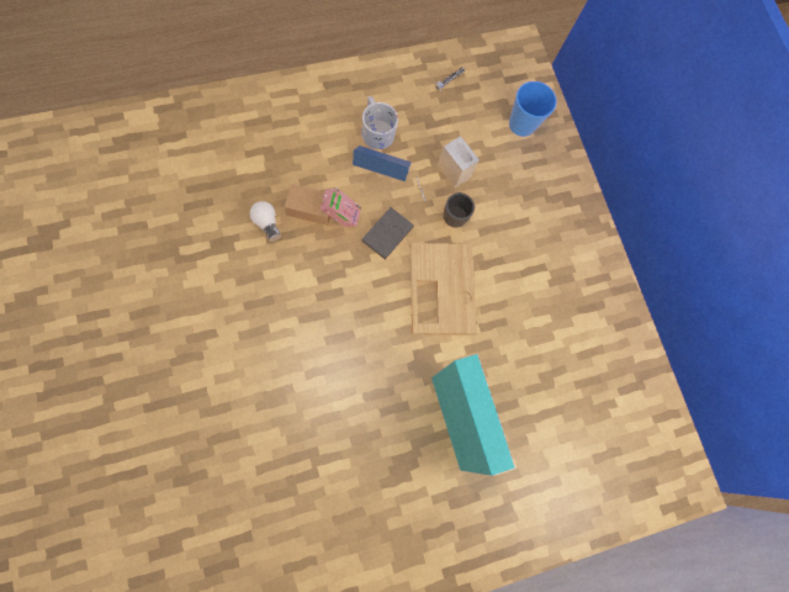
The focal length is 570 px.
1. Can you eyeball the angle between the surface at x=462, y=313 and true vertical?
Around 90 degrees
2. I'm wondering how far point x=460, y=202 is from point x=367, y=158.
Around 20 cm
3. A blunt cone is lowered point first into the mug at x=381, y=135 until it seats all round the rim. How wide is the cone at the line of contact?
Around 6 cm
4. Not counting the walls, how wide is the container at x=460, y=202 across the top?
Around 5 cm
